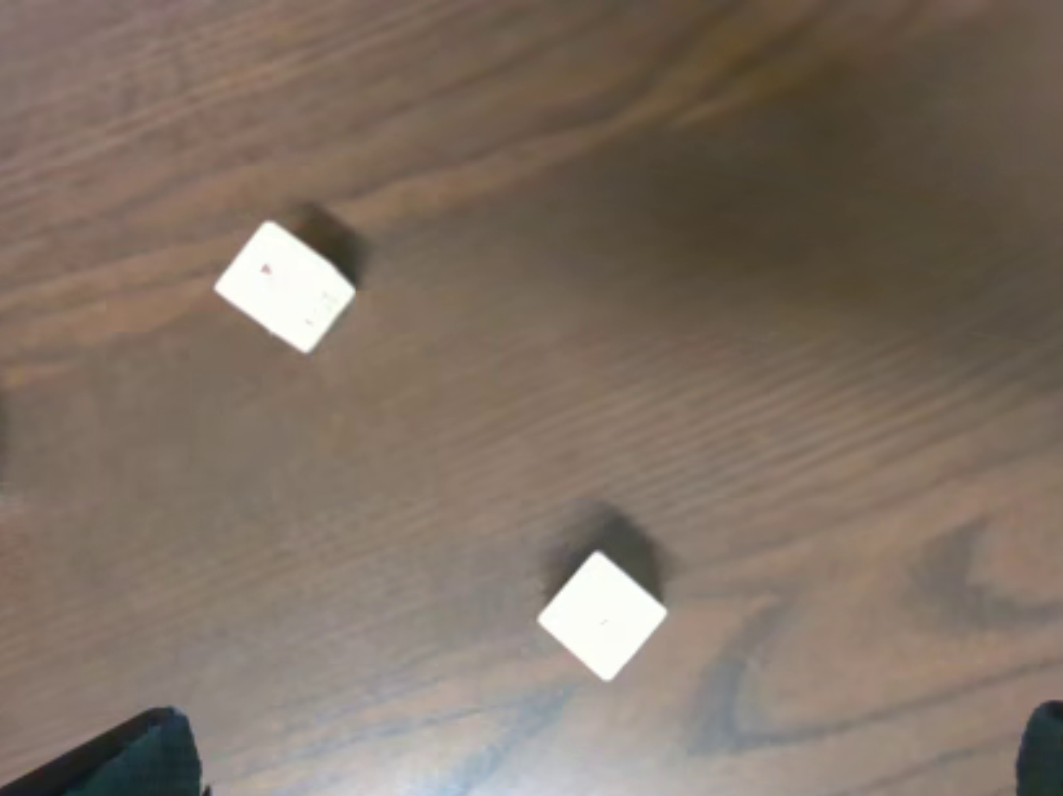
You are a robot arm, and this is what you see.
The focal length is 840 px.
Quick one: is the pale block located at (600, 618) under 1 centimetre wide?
no
